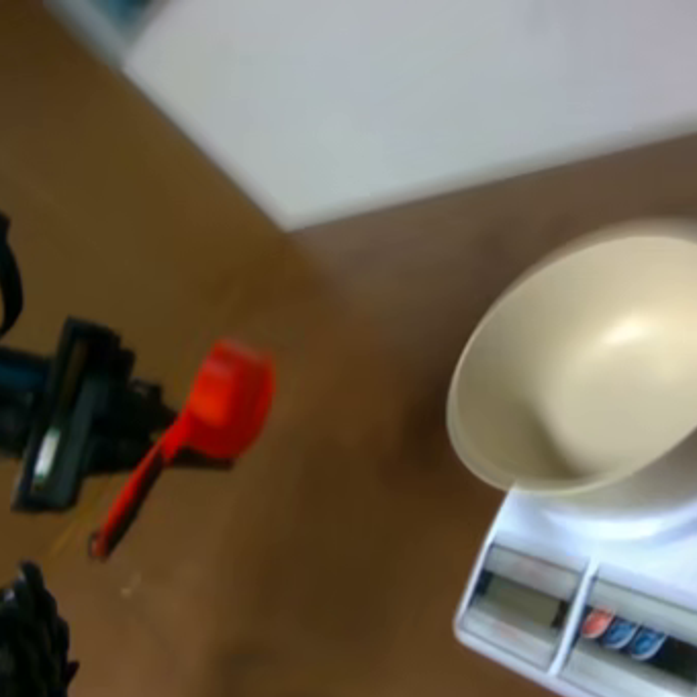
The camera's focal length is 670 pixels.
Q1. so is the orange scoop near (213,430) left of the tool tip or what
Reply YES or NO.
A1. YES

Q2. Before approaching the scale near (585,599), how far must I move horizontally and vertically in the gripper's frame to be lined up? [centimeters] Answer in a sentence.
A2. The alignment correction needed for the scale near (585,599) in the gripper's frame is 12 cm to the right and 19 cm down.

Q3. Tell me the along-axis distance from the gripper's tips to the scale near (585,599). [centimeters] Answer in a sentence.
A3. The along-axis distance from the fingertips to the scale near (585,599) works out to 20 cm.

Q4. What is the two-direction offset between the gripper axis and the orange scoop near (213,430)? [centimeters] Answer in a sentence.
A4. The sideways and vertical offset from the gripper's axis to the orange scoop near (213,430) is 8 cm to the left and 11 cm down.

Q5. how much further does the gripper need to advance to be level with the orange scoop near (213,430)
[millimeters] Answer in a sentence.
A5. In the pointing direction, the distance still to close between the jaws and the orange scoop near (213,430) is 232 mm.

